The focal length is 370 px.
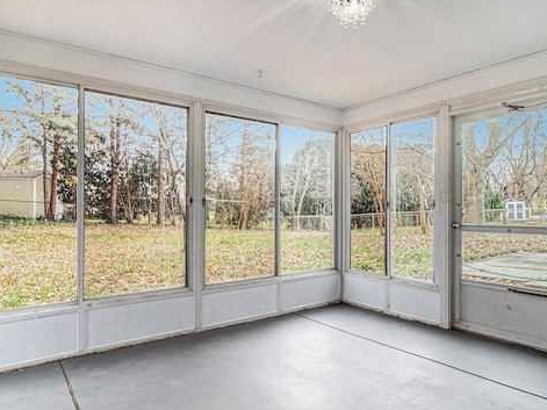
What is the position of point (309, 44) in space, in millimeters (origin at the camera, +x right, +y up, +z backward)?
(311, 1437, -3390)

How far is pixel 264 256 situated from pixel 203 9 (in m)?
2.93

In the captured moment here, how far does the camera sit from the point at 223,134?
172 inches

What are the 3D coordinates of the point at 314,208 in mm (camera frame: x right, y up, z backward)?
(562, -55, -5310)

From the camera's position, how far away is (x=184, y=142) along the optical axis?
159 inches

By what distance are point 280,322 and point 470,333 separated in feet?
6.90

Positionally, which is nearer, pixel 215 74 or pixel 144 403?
pixel 144 403

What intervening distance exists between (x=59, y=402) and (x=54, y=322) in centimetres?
87

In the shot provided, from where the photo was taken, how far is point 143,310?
142 inches

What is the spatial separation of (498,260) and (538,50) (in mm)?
2092

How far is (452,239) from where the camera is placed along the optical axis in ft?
14.6

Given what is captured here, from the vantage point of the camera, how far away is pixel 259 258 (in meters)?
4.69

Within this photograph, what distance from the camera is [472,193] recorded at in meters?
4.37

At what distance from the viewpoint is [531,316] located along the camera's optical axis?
3899 mm

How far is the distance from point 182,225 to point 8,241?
165 cm

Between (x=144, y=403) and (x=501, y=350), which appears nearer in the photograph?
(x=144, y=403)

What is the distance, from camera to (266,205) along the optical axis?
15.7ft

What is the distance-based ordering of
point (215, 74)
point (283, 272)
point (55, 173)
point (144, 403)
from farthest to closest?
point (283, 272), point (215, 74), point (55, 173), point (144, 403)

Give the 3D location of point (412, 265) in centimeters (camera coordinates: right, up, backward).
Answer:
(174, -77, -479)

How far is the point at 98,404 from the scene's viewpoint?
2.44 metres

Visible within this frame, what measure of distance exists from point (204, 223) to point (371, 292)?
8.35ft

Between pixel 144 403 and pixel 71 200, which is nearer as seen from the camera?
pixel 144 403

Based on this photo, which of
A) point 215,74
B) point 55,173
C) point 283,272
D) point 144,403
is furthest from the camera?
point 283,272
